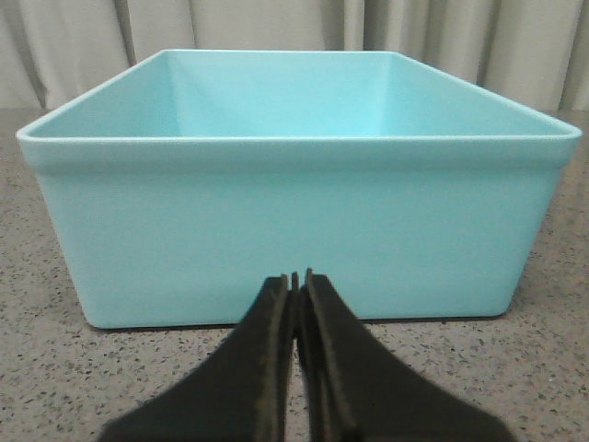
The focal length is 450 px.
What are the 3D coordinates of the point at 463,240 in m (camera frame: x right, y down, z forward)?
(0.079, 0.019, 0.212)

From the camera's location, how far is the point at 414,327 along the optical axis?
234 millimetres

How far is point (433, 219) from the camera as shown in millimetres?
206

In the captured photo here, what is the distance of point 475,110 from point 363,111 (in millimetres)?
214

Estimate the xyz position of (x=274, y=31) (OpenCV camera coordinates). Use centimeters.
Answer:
(-2.9, -23.8, 63.9)

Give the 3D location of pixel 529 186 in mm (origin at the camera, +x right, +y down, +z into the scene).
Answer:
(103, -6, 200)

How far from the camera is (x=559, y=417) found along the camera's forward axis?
0.609ft

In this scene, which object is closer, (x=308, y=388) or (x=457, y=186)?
(x=308, y=388)

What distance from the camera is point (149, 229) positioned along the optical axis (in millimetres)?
198

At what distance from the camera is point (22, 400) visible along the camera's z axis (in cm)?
18.9

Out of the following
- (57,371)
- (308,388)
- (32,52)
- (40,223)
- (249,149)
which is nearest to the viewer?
(308,388)

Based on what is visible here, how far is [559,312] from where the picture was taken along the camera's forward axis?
24.7cm

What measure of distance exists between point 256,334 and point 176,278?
5.29 inches

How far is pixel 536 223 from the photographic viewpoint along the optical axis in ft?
0.692

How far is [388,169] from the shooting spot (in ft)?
0.629

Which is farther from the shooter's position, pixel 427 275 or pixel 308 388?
pixel 427 275

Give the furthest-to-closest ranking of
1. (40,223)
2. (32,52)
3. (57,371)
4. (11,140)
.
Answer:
(32,52) > (11,140) > (40,223) > (57,371)

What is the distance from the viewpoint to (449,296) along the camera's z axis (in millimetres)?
229

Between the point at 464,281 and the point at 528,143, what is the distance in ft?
0.243

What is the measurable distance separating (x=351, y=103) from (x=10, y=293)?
0.359 m

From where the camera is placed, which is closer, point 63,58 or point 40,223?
point 40,223

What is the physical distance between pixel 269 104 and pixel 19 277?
294mm

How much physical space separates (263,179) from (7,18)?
61.7 cm
